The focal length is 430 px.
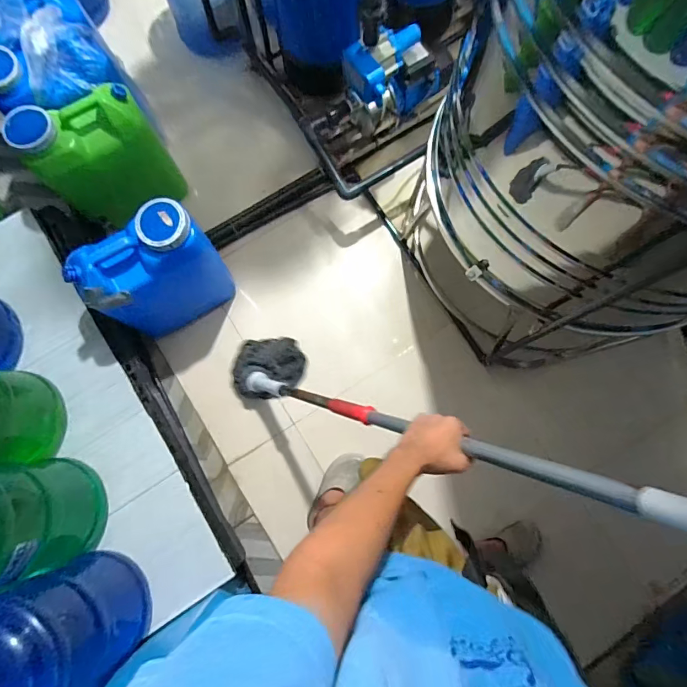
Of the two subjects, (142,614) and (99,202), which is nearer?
(142,614)

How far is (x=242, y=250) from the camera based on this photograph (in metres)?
1.42

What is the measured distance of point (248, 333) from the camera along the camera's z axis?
1347 mm

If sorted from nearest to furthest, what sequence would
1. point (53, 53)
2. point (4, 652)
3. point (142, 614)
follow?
point (4, 652) → point (142, 614) → point (53, 53)

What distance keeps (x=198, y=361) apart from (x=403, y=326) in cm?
66.4

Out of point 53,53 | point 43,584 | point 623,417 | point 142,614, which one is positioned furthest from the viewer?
point 623,417

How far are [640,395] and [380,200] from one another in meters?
1.11

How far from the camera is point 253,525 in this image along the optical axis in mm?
1236

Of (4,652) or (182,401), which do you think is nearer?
(4,652)

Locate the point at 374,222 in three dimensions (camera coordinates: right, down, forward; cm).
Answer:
(10.1, -40.1, 141.6)

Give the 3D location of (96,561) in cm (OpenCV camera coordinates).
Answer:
(-56.9, 50.2, 98.5)

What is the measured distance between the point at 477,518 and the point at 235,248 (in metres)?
1.14

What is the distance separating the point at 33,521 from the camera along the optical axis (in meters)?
0.88

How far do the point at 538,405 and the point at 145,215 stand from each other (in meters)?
1.28

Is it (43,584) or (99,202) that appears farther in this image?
(99,202)

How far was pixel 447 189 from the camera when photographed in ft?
3.43

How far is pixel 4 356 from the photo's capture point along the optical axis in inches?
43.40

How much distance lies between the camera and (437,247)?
1301 millimetres

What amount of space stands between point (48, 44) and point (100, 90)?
179 millimetres

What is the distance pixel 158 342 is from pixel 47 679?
0.83m

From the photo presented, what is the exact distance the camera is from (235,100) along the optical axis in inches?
63.96

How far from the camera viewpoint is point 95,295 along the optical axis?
1.00m

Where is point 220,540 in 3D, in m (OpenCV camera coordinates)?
(-0.306, 0.492, 1.067)
